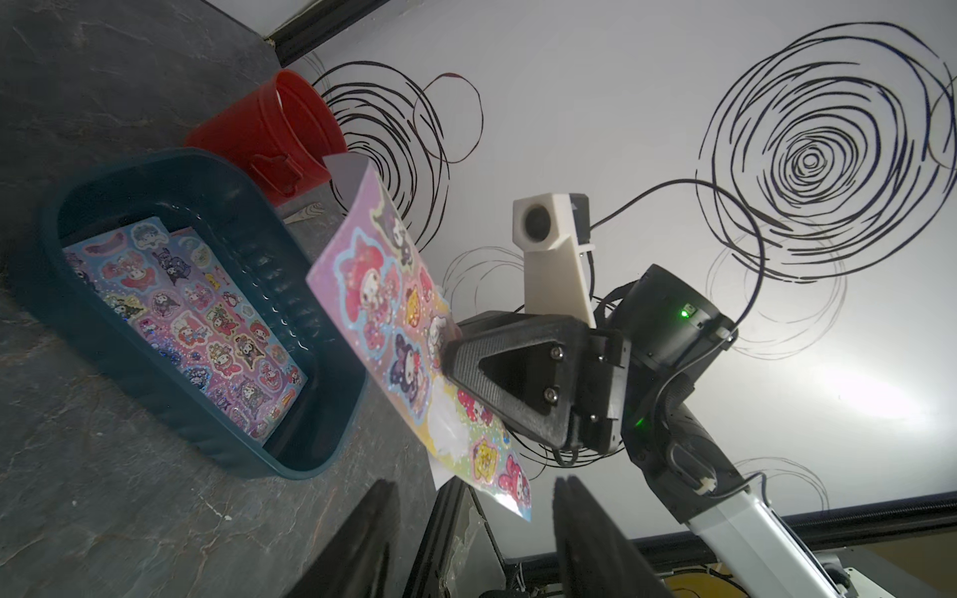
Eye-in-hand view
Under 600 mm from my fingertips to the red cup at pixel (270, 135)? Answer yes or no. yes
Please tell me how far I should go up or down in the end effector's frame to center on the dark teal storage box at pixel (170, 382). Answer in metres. It's 0.042 m down in the gripper's frame.
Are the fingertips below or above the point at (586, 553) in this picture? The fingertips appear above the point at (586, 553) in the picture.
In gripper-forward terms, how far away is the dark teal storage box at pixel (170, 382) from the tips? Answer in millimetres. 96 mm more.
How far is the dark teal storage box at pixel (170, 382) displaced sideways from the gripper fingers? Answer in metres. Probably 0.182 m to the left.
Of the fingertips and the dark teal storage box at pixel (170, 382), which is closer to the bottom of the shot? The fingertips are nearer the bottom of the shot than the dark teal storage box at pixel (170, 382).
